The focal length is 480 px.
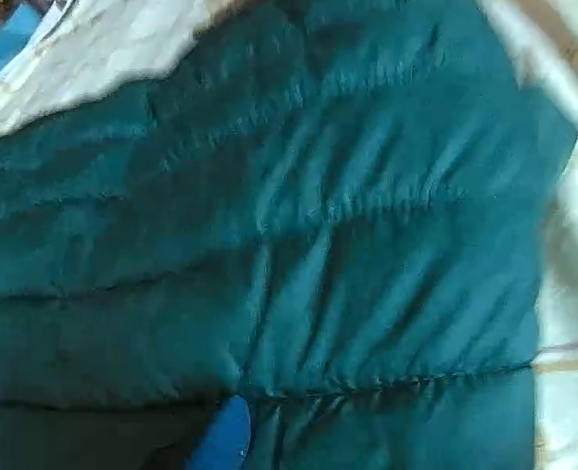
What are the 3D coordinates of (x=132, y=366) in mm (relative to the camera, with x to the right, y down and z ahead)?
(-52, 40, 146)

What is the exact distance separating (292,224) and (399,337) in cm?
4.6

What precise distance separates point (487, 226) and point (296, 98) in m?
0.076

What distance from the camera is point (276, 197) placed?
5.64 inches

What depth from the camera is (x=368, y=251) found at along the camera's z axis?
0.413 ft

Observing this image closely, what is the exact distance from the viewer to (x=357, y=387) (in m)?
0.119

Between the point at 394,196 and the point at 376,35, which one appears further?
the point at 376,35

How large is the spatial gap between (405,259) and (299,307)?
0.031m

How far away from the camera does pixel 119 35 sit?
25.00 inches

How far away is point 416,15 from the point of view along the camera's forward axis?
15.3cm

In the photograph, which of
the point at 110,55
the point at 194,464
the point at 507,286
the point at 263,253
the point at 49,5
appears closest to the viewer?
the point at 194,464

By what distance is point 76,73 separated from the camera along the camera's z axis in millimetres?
626

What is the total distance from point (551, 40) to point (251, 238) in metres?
0.236

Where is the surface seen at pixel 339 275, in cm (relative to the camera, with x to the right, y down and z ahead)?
(1.3, 1.1, 12.7)

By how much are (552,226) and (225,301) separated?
13.7 cm

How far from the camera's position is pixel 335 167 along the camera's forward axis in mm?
138

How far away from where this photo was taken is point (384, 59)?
0.485ft

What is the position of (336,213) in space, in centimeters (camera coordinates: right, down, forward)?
(1.3, -0.6, 13.5)

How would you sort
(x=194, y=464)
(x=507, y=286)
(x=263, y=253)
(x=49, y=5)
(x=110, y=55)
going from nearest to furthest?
(x=194, y=464), (x=507, y=286), (x=263, y=253), (x=110, y=55), (x=49, y=5)

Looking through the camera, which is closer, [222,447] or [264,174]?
[222,447]

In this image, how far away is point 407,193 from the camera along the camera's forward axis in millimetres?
128

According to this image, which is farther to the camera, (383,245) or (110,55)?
(110,55)
